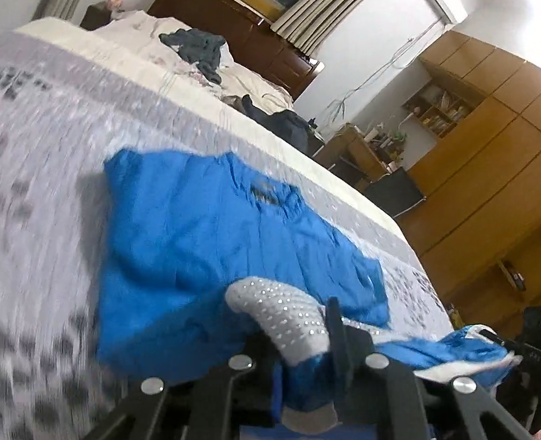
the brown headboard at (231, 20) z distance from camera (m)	2.26
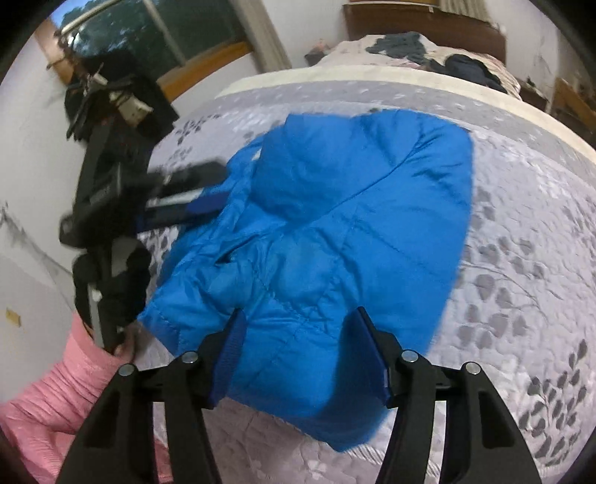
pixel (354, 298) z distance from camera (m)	0.13
